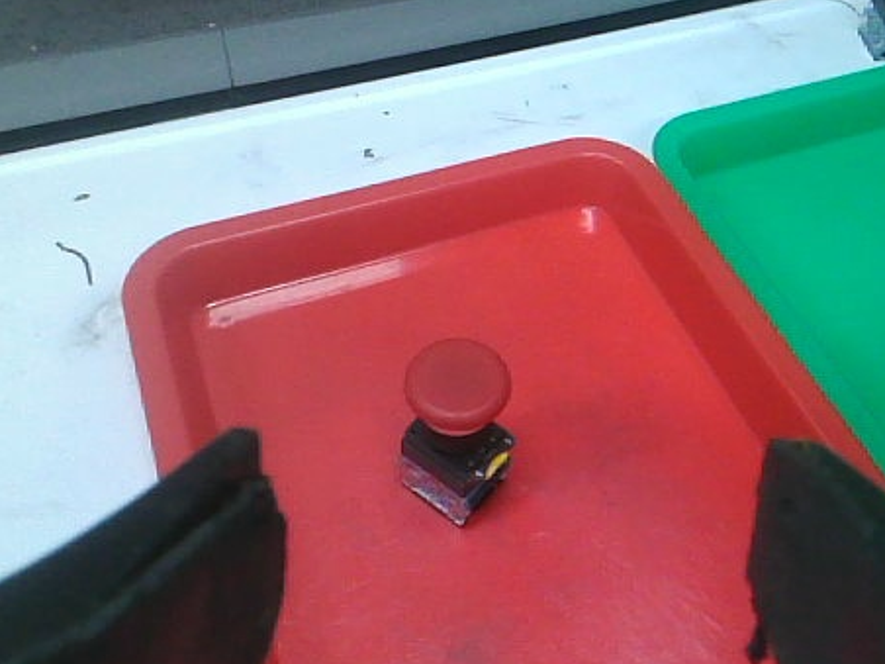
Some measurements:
### Jaw opening for the round red cap?
1.4 in

### Camera-to-round red cap range?
13.3 in

### From the camera, how far is the red tray?
14.0 in

